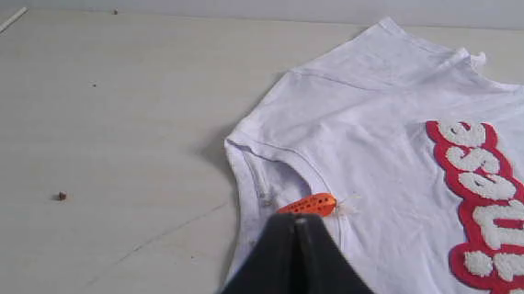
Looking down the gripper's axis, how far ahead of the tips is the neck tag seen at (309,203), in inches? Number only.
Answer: 7.9
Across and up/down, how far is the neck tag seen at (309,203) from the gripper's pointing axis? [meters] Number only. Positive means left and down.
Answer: (-0.011, 0.104)
